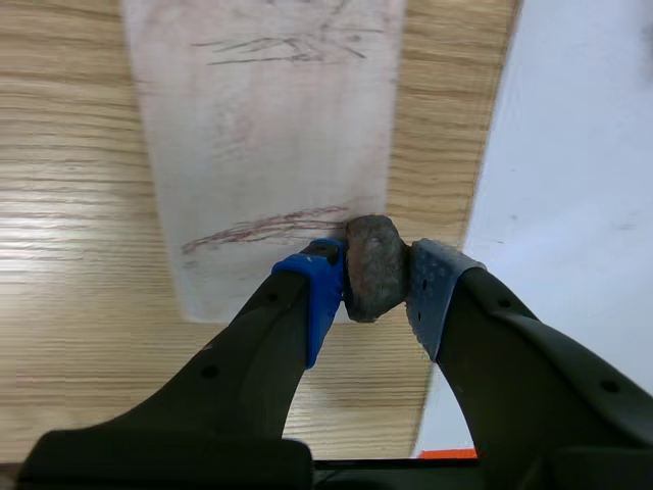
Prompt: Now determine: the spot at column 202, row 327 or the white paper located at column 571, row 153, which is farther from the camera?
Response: the spot at column 202, row 327

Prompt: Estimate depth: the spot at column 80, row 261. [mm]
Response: roughly 127 millimeters

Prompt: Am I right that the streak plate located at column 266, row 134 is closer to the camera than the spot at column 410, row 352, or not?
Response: yep

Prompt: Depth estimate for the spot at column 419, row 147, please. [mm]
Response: roughly 115 millimeters

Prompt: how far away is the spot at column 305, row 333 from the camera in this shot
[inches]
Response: roughly 4.6 inches

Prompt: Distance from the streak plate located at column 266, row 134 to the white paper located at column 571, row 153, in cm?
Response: roughly 9.0 centimeters

